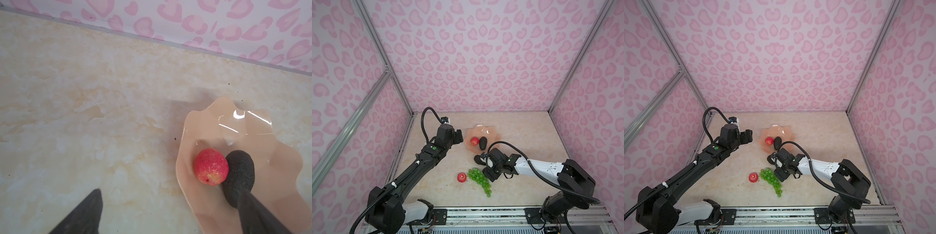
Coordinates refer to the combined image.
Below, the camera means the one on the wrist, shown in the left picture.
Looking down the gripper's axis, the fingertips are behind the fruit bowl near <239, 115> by 24 centimetres.
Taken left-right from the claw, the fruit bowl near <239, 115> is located 15 centimetres right.
